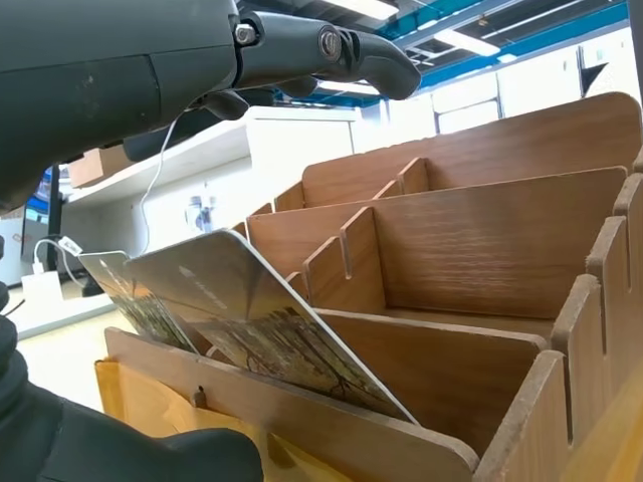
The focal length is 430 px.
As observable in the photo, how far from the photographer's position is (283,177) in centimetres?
54.8

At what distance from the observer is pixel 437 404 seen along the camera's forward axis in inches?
4.14

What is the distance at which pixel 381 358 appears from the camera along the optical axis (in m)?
0.114

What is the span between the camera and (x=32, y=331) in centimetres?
50.5
